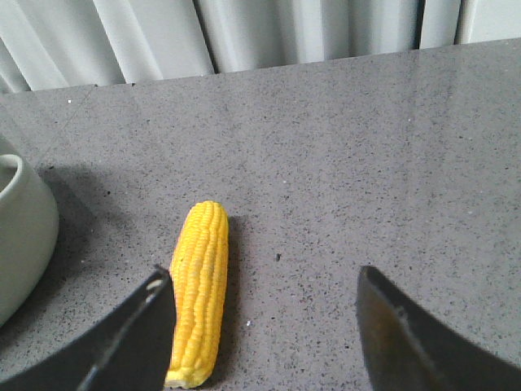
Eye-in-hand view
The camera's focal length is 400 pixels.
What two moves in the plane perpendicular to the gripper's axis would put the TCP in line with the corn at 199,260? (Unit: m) Left by 0.05 m; down by 0.09 m
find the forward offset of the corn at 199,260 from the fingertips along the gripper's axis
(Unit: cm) 18 cm
